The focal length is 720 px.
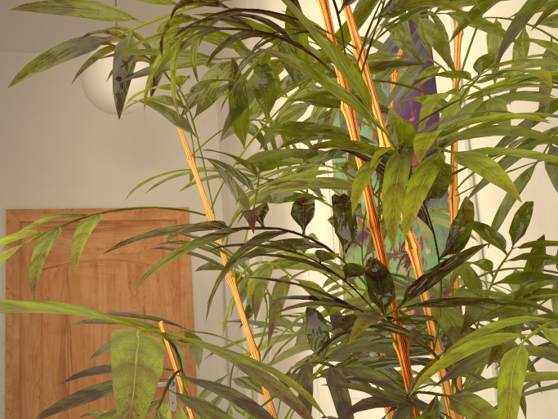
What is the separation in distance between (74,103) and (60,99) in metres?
0.07

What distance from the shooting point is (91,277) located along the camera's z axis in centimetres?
371

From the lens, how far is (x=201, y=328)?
3757 millimetres

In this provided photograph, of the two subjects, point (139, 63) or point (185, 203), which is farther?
point (185, 203)

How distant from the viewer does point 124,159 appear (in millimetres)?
3883

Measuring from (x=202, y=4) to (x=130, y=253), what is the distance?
328 centimetres

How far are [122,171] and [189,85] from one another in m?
0.63

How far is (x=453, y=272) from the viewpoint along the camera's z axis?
1.92ft

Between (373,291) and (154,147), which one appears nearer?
(373,291)

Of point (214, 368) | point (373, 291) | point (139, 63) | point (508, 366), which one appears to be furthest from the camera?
point (214, 368)

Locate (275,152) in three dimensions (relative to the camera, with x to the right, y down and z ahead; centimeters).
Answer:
(0, -6, 80)

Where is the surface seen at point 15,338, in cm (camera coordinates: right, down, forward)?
(-130, 64, 353)

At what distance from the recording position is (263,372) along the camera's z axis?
0.36m

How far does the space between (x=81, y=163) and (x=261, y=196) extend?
3152 mm

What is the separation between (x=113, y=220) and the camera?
3778mm

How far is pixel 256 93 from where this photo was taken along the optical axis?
74cm

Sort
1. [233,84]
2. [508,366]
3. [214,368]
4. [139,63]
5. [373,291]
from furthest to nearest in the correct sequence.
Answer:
[214,368], [139,63], [233,84], [373,291], [508,366]

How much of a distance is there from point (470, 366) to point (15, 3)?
11.2ft

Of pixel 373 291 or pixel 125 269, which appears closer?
pixel 373 291

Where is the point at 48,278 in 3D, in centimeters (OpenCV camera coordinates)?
(-117, 35, 366)

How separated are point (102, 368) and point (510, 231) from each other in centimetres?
33

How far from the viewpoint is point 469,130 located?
505 millimetres

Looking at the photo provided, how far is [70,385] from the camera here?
3559mm
